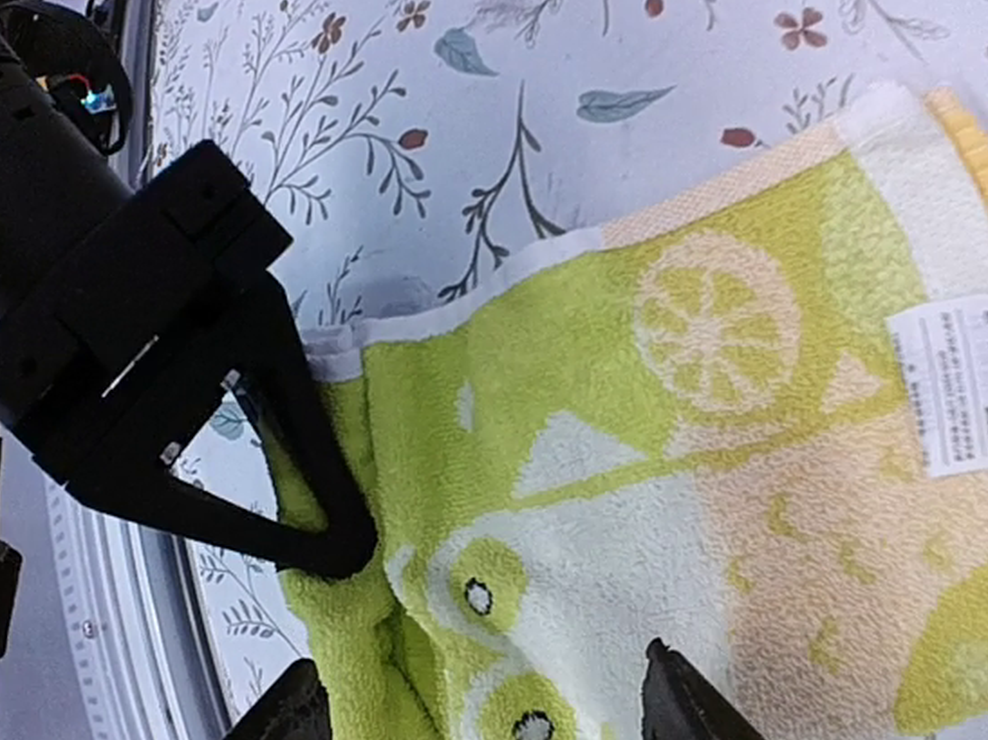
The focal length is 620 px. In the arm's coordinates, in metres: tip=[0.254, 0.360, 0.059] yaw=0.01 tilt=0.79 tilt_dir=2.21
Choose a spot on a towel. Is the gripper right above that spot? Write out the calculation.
Towel: at (649, 437)
Spot straight below the gripper: (570, 636)
Offset right in the picture ≈ 0.018 m
Offset up in the picture ≈ 0.042 m
Picture right, in the arm's axes = (cos(yaw), sin(yaw)) = (cos(0.01), sin(0.01)) = (1.000, 0.010)
Picture up, in the arm's axes = (-sin(yaw), cos(yaw)) = (-0.010, 1.000)
Move = offset right × picture right + offset up × picture up = 0.018 × (1.000, 0.010) + 0.042 × (-0.010, 1.000) = (0.018, 0.042) m
Target = tip + move = (0.254, 0.360) + (0.018, 0.042) = (0.272, 0.402) m
Distance to move = √(0.018² + 0.042²) = 0.046 m
Lined up (within 0.02 m)? 0.046 ≥ 0.02, so no
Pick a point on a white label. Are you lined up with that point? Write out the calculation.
White label: at (974, 356)
Spot straight below the gripper: (570, 636)
Offset right in the picture ≈ 0.085 m
Offset up in the picture ≈ 0.050 m
Picture right, in the arm's axes = (cos(yaw), sin(yaw)) = (cos(0.01), sin(0.01)) = (1.000, 0.010)
Picture up, in the arm's axes = (-sin(yaw), cos(yaw)) = (-0.010, 1.000)
Move = offset right × picture right + offset up × picture up = 0.085 × (1.000, 0.010) + 0.050 × (-0.010, 1.000) = (0.085, 0.051) m
Target = tip + move = (0.254, 0.360) + (0.085, 0.051) = (0.339, 0.411) m
Distance to move = √(0.085² + 0.051²) = 0.099 m
Lined up (within 0.02 m)? 0.099 ≥ 0.02, so no
